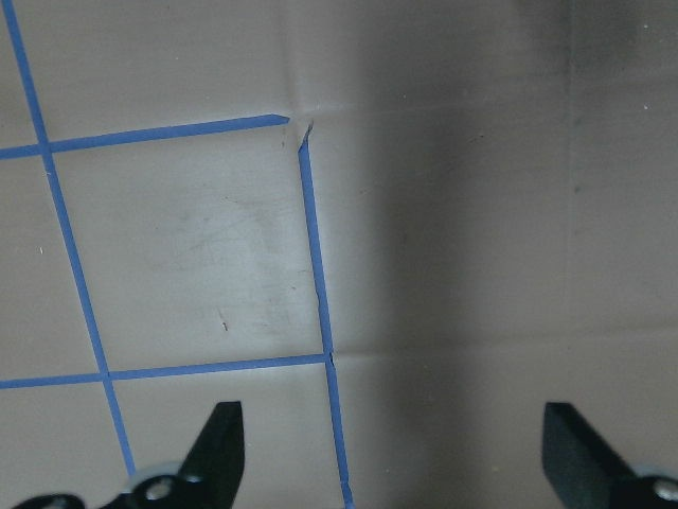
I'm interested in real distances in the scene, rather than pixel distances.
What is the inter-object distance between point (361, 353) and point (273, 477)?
0.180 metres

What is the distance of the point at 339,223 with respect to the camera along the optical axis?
0.463 m

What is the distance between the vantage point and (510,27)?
0.412 metres

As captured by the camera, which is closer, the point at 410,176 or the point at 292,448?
the point at 410,176

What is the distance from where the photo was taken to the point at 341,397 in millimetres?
513

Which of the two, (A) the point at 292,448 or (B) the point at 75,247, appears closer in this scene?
(B) the point at 75,247

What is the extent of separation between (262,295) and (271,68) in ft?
0.695

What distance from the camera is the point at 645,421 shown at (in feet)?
1.667

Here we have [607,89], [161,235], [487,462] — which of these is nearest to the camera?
[607,89]

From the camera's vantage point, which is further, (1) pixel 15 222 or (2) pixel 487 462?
(2) pixel 487 462

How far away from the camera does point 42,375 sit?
0.518 metres

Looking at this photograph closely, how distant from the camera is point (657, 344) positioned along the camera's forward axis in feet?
1.587

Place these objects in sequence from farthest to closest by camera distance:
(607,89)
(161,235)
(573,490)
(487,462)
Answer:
1. (487,462)
2. (161,235)
3. (607,89)
4. (573,490)

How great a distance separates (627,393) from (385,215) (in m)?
0.312

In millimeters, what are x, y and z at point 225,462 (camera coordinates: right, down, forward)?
(-31, 54, 127)

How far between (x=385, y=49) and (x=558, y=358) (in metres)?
0.342

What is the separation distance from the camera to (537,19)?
40.9 centimetres

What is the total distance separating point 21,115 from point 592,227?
1.757 feet

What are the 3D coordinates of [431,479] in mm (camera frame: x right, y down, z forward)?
(96, 248, 536)

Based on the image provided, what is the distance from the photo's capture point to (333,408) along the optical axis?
1.695ft

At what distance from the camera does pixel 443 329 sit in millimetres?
488

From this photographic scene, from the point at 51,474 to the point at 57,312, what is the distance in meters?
0.201

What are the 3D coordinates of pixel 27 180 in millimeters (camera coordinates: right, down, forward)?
(-299, -69, 462)
